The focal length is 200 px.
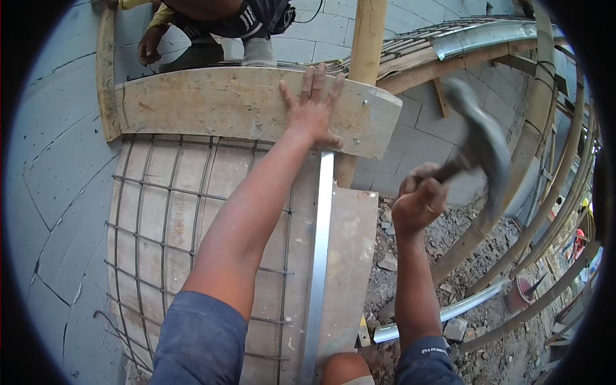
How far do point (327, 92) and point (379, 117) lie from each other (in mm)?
138

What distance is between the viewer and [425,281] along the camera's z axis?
26.6 centimetres

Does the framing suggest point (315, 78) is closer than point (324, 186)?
Yes

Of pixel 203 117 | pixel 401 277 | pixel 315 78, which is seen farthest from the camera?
pixel 203 117

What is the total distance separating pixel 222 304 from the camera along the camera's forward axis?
0.17 metres

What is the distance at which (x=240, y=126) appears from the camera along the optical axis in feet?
1.43

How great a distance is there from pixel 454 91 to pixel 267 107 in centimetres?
37.6

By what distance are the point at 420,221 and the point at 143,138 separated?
799mm

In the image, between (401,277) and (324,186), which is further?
(324,186)

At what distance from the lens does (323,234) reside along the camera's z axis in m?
0.45

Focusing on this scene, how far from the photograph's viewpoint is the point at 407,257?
27.6 cm

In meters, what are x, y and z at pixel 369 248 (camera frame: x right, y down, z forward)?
(0.177, 0.147, 0.527)

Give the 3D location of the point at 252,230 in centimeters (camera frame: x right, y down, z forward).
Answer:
(-6.5, 4.2, 22.9)

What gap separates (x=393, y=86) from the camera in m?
0.42

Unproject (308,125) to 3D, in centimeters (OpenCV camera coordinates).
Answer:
(0.2, -13.2, 35.4)

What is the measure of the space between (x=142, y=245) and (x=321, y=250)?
55.2 cm

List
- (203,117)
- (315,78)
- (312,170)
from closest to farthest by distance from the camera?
(315,78) → (203,117) → (312,170)

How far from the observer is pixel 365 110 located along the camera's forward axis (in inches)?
15.72

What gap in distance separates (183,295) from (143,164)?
0.54m

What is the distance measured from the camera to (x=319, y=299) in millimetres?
416

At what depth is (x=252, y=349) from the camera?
1.423 feet

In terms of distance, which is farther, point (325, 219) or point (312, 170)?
point (312, 170)

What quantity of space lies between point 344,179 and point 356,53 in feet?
1.13
